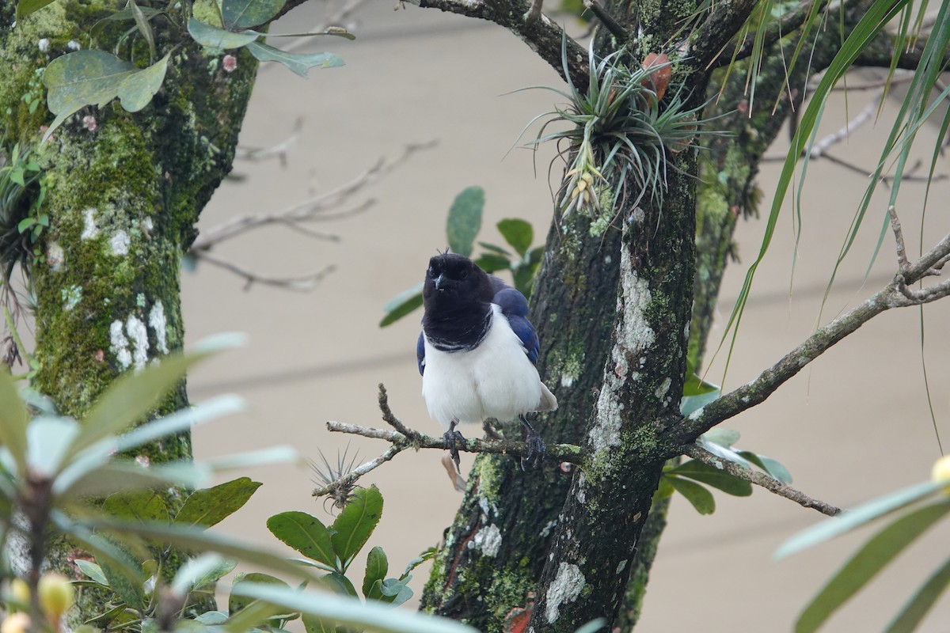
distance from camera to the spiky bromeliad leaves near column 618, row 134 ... 1.1m
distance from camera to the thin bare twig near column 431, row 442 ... 1.1m
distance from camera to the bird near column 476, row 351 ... 1.4m
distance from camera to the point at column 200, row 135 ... 1.3m
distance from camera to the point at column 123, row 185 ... 1.2m
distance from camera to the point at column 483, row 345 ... 1.4m
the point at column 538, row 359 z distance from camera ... 1.4m
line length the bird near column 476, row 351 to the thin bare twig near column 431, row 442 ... 0.3m
